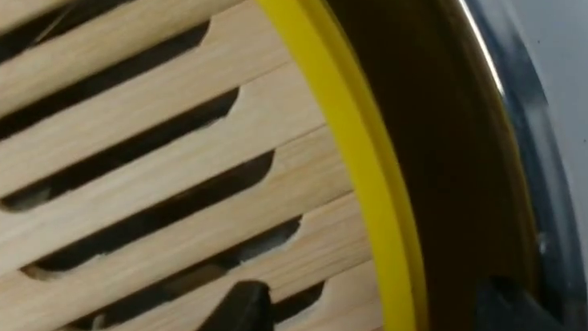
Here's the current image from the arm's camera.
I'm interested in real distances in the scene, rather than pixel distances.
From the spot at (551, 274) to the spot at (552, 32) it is 7.0 centimeters.
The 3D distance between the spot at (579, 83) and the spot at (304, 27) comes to 8.9 centimeters.
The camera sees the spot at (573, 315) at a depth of 12.5 centimeters.
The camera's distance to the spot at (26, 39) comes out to 14.7 centimeters.
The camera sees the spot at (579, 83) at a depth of 17.1 centimeters.
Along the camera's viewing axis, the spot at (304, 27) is 11.3 centimeters out.
